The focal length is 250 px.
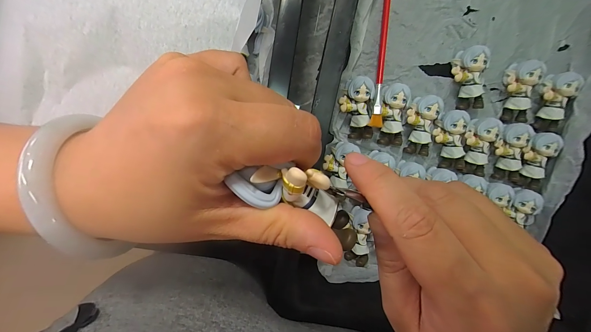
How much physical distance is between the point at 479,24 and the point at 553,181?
0.634ft

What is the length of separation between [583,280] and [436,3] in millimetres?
311

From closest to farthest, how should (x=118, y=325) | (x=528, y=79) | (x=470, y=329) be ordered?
(x=470, y=329)
(x=118, y=325)
(x=528, y=79)

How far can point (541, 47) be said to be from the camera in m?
0.284

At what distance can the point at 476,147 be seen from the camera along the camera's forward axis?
27.7cm

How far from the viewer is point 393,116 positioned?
0.259m

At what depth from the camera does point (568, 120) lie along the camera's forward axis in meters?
0.279

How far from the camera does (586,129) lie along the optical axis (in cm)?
26.1

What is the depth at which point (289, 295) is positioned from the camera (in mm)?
214

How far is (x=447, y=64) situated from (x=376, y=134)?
0.359 feet

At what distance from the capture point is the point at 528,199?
279 mm

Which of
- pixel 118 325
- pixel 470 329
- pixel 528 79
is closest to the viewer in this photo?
pixel 470 329

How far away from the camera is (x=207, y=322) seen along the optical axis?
15.7 cm

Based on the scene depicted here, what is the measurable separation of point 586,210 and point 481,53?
204 mm

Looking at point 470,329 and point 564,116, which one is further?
point 564,116

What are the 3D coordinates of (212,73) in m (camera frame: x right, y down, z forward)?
(-0.028, -0.031, 0.084)

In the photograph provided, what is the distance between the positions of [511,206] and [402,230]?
28.6cm

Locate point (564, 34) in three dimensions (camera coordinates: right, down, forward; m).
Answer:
(0.304, -0.149, 0.283)

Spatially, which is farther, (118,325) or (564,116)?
(564,116)

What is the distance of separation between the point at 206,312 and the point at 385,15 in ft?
1.006

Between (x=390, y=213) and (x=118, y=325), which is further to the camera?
(x=118, y=325)

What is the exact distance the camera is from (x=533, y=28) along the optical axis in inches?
11.03

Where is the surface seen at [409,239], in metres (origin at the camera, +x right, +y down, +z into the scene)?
(0.040, 0.026, 0.087)
